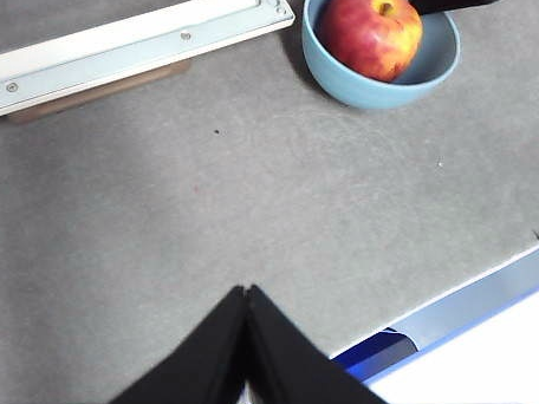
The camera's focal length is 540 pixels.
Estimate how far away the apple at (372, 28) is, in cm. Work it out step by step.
Actual span ≈ 7.6 cm
Edges: (328, 2), (414, 54)
Span in the image = √((414 - 328)² + (54 - 2)²) = 100 px
Distance = focal length × actual span / span in the image = 540 × 7.6 / 100 = 41.0 cm
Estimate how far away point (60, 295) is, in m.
0.352
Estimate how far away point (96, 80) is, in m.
0.363
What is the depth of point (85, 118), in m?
0.393
